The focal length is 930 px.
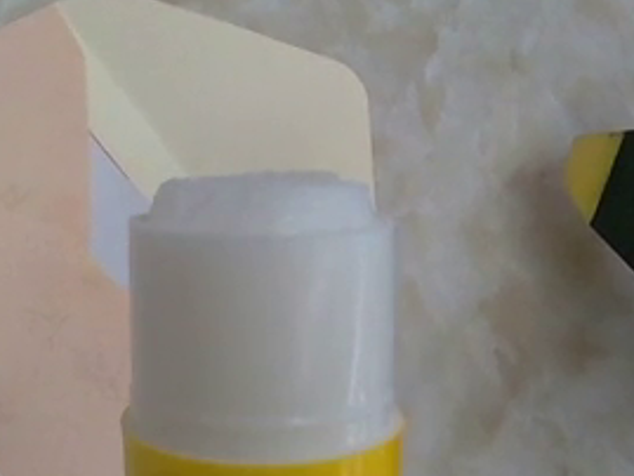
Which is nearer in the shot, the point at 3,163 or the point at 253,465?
the point at 253,465

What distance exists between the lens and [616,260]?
16.39 inches

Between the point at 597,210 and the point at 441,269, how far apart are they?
2.34 inches

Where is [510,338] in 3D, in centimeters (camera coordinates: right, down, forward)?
(7.4, 3.9, 36.2)

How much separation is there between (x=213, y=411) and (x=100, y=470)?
19.3 cm

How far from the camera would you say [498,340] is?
0.36 meters

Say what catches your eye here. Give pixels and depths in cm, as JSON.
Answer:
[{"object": "glue stick", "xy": [265, 434], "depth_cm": 7.2}, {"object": "letter", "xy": [109, 208], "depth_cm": 28.5}]

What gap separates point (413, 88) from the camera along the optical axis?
0.39 meters

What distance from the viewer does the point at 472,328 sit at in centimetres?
35.3

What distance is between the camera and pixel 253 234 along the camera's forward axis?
0.233 ft

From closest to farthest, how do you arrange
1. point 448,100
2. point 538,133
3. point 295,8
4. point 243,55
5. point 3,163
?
1. point 3,163
2. point 243,55
3. point 295,8
4. point 448,100
5. point 538,133

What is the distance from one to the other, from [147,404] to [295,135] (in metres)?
0.27

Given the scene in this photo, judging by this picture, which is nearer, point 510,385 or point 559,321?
point 510,385

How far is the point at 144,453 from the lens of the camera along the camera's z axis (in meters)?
0.08

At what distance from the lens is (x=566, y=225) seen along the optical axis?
0.41 metres

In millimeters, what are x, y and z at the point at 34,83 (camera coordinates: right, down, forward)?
(-88, -48, 288)

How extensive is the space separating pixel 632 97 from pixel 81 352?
323 mm

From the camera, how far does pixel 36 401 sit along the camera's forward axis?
0.25 meters
